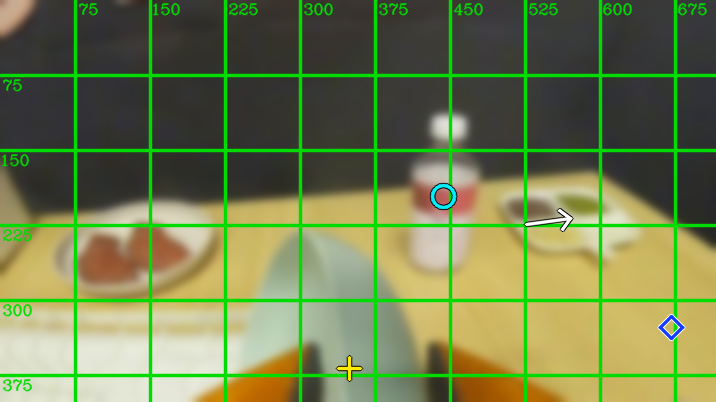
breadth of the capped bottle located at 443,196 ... 0.057 metres.
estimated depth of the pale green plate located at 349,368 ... 0.111 metres.
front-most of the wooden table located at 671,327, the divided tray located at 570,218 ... The wooden table.
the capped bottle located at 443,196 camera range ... 0.365 metres.
